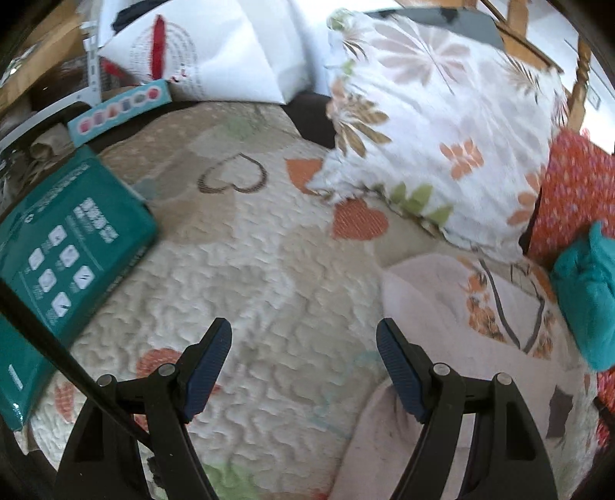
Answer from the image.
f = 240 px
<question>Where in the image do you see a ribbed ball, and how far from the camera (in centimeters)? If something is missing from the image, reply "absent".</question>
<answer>absent</answer>
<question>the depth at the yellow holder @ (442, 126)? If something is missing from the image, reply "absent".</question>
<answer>absent</answer>
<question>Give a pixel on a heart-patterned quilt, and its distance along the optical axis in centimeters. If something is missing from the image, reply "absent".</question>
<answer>(269, 250), 26.8 cm</answer>
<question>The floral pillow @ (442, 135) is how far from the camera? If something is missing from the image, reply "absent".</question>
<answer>~27.8 cm</answer>
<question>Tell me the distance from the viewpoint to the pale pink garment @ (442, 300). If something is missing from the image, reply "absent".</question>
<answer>~26.3 cm</answer>
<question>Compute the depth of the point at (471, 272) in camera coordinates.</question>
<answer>~28.5 cm</answer>
